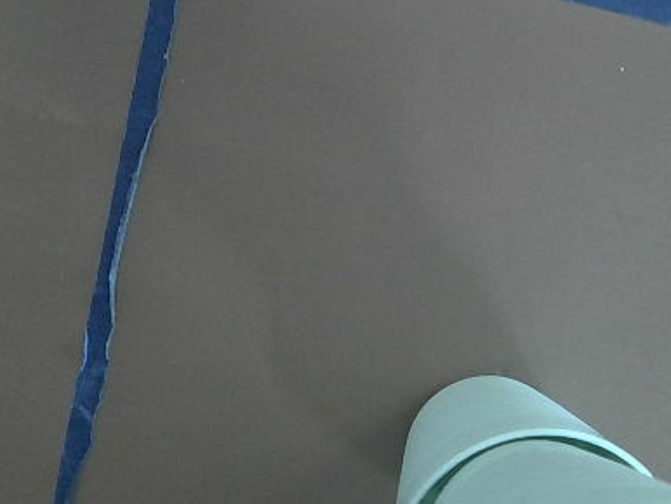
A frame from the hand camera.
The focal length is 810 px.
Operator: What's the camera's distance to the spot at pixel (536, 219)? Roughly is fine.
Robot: 11 inches
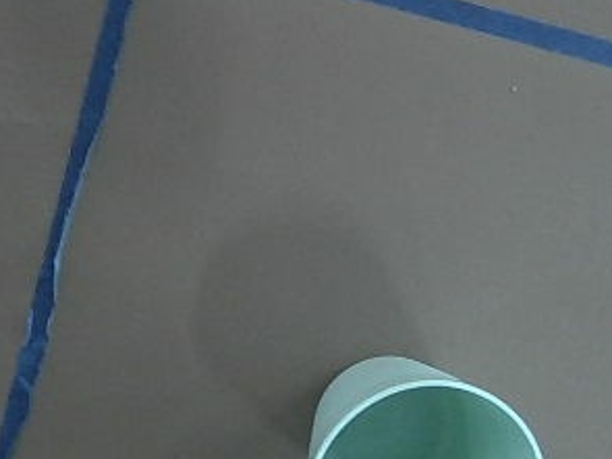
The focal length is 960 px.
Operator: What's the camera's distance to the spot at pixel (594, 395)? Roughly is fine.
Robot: 15 inches
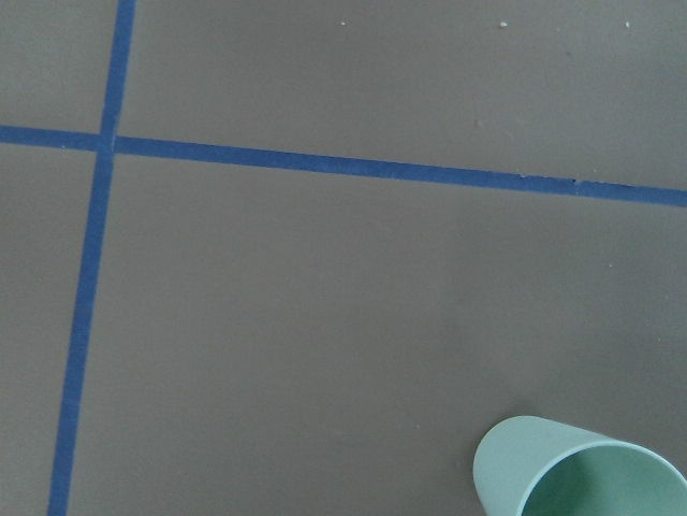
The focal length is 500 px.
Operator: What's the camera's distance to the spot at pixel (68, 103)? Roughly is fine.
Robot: 11 inches
